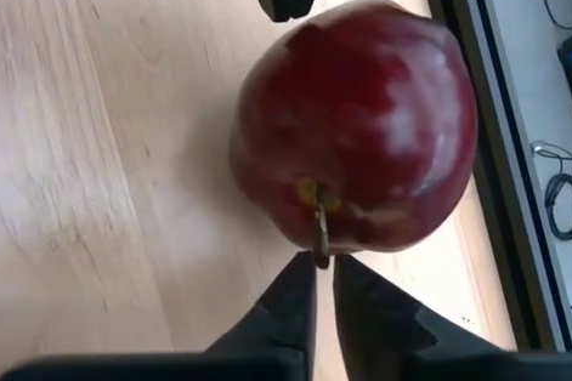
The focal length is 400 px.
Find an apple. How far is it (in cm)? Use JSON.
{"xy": [356, 121], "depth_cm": 9.1}
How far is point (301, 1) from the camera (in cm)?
9.8
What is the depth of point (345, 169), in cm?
9.5
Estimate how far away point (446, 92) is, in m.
0.10
